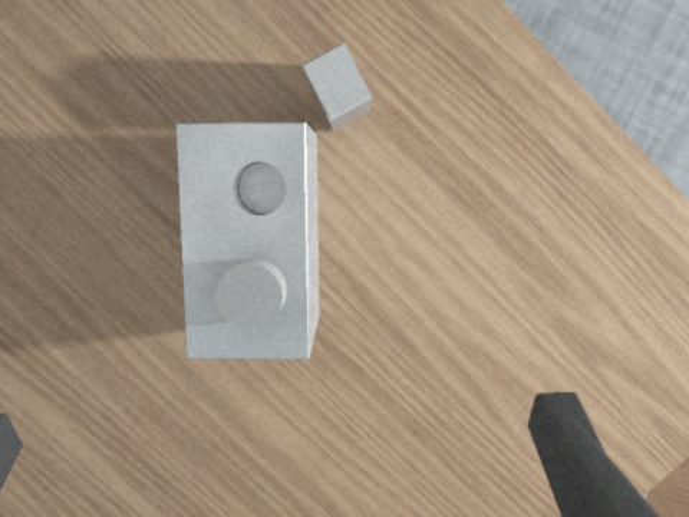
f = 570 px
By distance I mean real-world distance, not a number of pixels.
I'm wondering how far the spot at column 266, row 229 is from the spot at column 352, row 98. 64 millimeters
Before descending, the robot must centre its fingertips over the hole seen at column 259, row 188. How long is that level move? 48 millimeters
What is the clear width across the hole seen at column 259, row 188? 21 millimeters
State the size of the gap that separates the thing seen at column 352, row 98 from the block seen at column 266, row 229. 8 millimeters
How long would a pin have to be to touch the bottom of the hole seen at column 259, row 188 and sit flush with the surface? 12 millimeters
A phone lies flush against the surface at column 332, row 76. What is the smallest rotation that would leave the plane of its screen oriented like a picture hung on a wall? 90°
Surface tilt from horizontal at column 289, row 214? 0°
